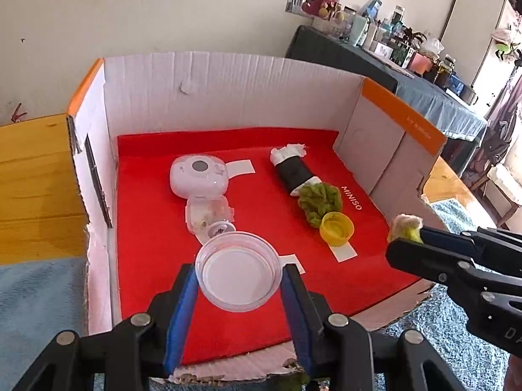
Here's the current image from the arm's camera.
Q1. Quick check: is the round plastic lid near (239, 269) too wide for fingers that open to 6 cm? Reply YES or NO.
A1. NO

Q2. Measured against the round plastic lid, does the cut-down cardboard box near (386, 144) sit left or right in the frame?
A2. right

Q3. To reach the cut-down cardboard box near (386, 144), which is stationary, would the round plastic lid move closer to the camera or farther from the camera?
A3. farther

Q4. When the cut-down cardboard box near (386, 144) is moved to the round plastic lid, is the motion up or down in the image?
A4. down

